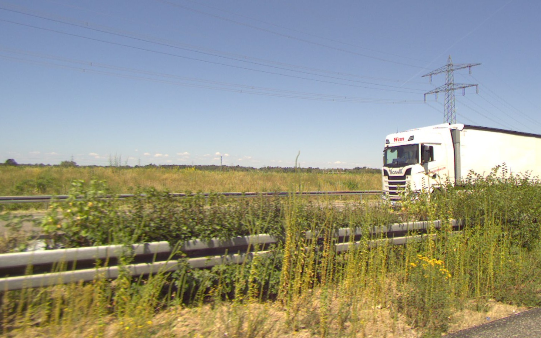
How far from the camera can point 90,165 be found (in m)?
24.3

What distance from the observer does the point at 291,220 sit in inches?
157

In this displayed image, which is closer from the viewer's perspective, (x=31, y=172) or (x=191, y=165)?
(x=31, y=172)

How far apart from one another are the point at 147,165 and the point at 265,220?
981 inches

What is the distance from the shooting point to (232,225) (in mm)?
3966

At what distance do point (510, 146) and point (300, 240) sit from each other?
19.9m

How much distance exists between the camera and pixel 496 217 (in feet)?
18.1

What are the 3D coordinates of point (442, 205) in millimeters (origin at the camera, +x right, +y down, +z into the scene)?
(2583, 522, 5261)

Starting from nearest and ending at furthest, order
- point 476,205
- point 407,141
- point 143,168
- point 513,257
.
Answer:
point 513,257 < point 476,205 < point 407,141 < point 143,168

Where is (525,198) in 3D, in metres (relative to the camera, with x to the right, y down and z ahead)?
(4.51, 0.50, 6.05)

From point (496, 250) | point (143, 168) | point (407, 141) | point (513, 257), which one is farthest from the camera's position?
point (143, 168)

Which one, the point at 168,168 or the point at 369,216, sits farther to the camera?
the point at 168,168

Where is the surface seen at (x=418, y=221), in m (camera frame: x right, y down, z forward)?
(2.13, 0.73, 5.08)

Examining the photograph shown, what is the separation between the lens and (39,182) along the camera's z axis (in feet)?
72.6

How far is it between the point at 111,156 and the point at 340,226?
24221 mm

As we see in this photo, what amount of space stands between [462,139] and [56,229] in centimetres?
1806

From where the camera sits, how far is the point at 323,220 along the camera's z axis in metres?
4.34

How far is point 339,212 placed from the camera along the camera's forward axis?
478cm

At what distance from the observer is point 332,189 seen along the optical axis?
26.3 metres

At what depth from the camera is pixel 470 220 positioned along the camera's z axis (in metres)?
5.58

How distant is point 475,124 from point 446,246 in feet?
51.4

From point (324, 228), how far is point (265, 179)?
24.4 m

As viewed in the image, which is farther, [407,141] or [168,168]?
[168,168]
